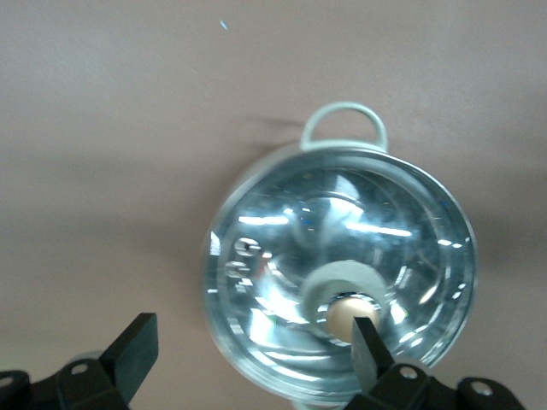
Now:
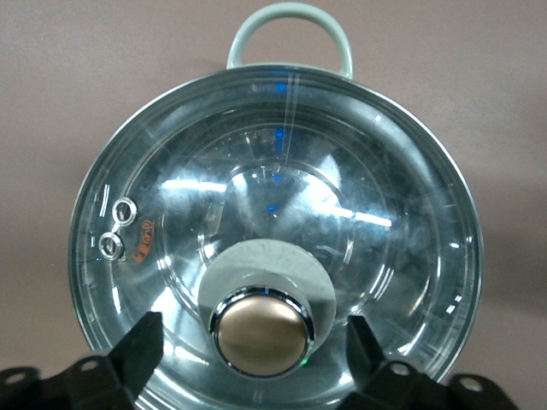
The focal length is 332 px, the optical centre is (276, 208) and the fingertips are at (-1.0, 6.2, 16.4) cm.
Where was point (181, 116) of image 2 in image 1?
[266, 180]
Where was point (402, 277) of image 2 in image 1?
[419, 273]
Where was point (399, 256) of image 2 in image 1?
[415, 258]
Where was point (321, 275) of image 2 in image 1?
[379, 282]
